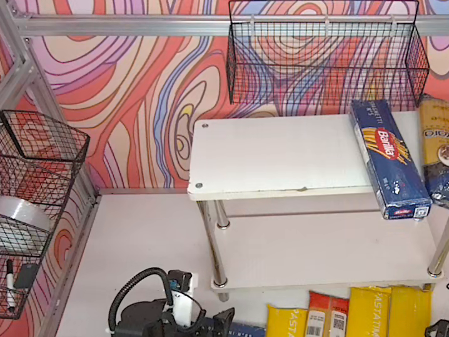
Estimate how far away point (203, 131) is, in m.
0.855
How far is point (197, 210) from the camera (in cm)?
78.4
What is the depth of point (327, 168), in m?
0.785
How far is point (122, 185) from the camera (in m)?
1.259
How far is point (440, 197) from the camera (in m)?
0.708
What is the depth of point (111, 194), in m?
1.250
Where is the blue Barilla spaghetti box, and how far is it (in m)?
(398, 181), 0.750 m
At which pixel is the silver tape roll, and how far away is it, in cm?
(14, 223), 70.7 cm
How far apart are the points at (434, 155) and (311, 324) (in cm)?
42.0
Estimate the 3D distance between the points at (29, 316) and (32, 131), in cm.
39.4
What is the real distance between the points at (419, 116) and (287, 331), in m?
0.495
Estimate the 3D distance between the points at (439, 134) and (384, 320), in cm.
40.0
